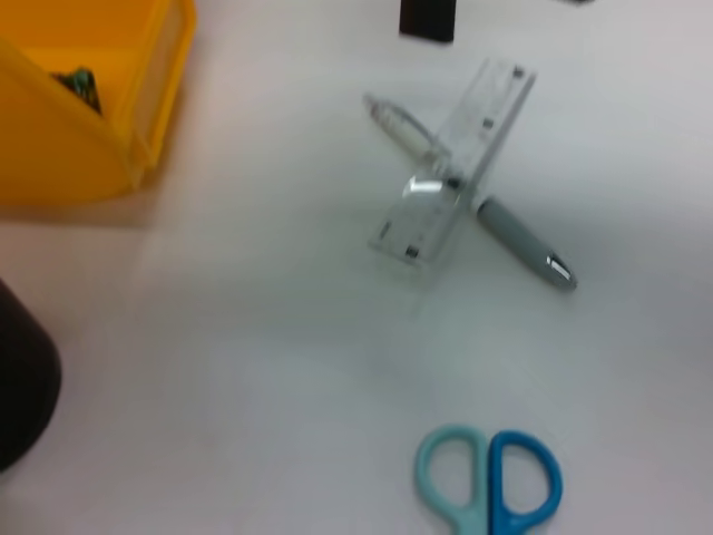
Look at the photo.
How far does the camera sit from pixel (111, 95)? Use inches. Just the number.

14.7

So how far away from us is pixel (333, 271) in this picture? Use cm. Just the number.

31.0

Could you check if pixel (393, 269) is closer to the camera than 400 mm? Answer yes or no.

yes

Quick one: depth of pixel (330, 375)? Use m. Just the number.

0.282

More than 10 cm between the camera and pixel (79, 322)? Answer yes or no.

yes

